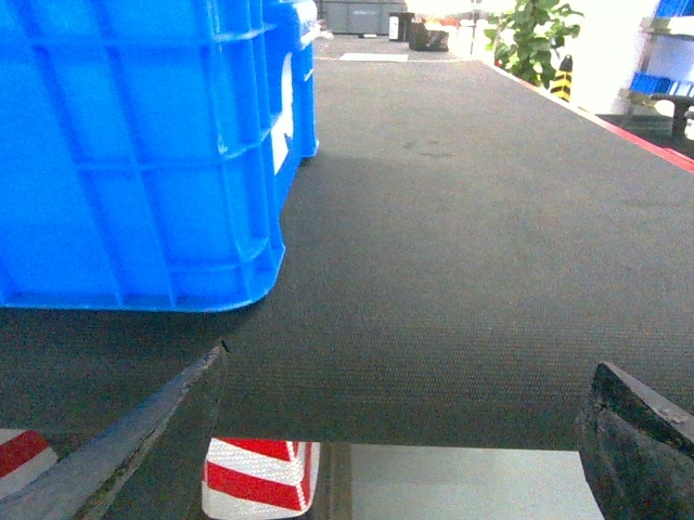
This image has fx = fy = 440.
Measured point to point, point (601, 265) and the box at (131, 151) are 31 centimeters apart.
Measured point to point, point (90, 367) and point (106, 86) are 14 centimeters apart.
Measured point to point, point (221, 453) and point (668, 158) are 81 centimeters apart.
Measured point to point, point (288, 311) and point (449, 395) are 11 centimeters apart.
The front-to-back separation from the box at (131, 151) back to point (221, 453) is 56 centimeters.
